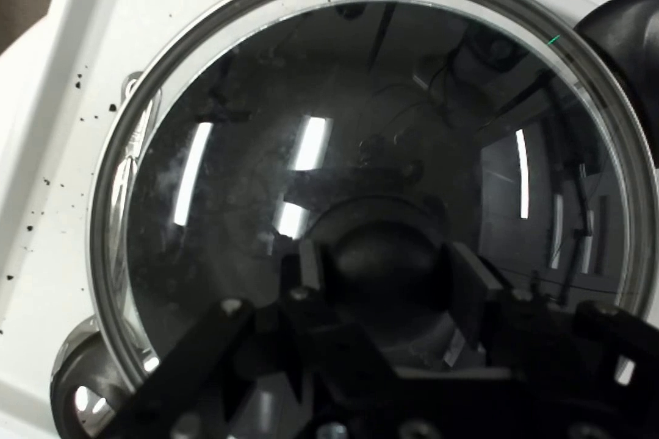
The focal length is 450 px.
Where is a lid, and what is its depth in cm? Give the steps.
Pixel: (433, 116)
Edge pixels: (91, 207), (639, 128)
Apparent span = sqrt((639 - 91)^2 + (207 - 128)^2) = 554 px
Physical span: about 25.6 cm
Distance from the camera = focal length * physical span / apparent span = 450 * 25.6 / 554 = 20.8 cm
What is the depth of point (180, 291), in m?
0.222
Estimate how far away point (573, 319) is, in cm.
12.0
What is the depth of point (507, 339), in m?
0.103
